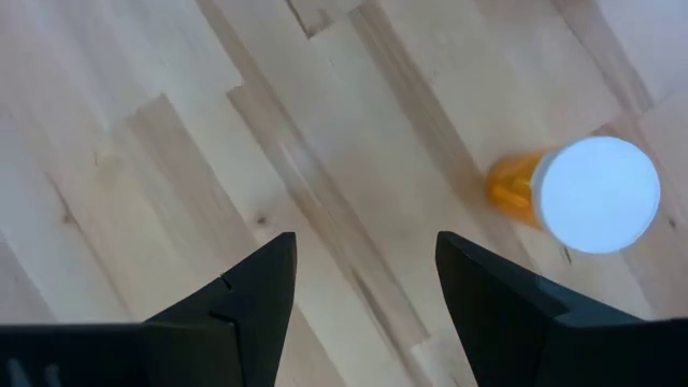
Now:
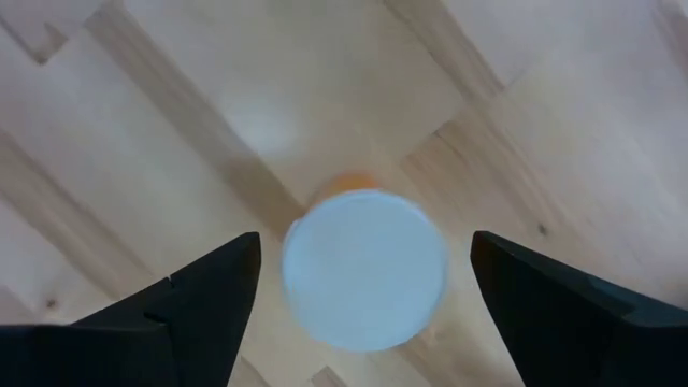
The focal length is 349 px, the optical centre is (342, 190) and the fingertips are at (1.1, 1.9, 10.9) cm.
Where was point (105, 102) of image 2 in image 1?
[349, 72]
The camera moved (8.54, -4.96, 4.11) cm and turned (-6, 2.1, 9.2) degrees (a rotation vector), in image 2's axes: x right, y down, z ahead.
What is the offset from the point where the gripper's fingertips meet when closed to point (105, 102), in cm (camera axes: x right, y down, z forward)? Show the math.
Match in image 1: (349, 72)
Lens distortion: small
Corrected for the turn = (349, 72) rotated by (6, -2.1, -9.2) degrees = (313, 31)
Shift in x = 313 - 105 = 208 px
Pixels from centre = 313 - 342 = -29 px
Depth = (focal length · move right - pixels from centre · move ahead) / shift = (349 · 8.54 - (-29) · 4.11) / 208 = (2980.46 - (-119.19)) / 208 = 3099.65 / 208 = 14.9 cm
Right of the camera ≈ -10.3 cm
Down from the camera ≈ -3.8 cm
Offset = (right, down, depth) - fingertips = (-10.3, -3.8, 14.9) - (1.1, 1.9, 10.9) = (-11.4, -5.7, 4.0) cm
Between the fingers? no
